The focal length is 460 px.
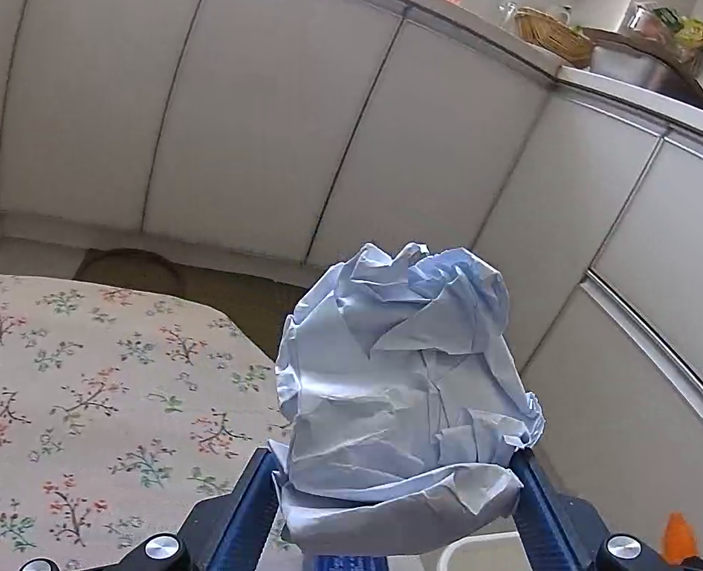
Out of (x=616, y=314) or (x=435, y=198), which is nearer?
(x=616, y=314)

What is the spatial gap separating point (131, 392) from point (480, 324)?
1.170ft

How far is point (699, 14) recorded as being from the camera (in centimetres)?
103.4

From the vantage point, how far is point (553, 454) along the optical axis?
2.471 ft

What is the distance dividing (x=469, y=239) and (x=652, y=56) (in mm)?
653

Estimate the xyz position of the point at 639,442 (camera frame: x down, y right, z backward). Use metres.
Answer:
(0.236, 0.449, -0.583)

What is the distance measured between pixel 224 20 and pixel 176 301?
608 mm

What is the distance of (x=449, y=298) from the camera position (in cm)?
11.1

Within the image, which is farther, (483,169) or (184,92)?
(483,169)

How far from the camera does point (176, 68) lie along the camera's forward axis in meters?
0.807

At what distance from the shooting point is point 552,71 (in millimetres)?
928

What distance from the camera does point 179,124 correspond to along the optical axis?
0.870m

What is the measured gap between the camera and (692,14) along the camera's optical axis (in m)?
1.064

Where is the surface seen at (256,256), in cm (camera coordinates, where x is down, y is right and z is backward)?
(-7.2, -23.0, -109.2)

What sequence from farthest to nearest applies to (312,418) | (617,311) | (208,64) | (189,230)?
1. (189,230)
2. (208,64)
3. (617,311)
4. (312,418)

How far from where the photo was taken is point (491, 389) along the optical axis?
0.362ft

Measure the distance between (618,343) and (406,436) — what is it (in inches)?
28.48

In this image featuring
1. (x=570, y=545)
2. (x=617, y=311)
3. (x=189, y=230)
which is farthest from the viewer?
(x=189, y=230)

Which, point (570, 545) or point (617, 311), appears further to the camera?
point (617, 311)

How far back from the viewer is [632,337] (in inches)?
25.64

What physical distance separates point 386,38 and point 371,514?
37.68 inches

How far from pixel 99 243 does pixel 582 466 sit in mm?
1136

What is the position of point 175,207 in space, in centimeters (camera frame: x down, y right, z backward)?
(-18.1, -39.5, -96.7)
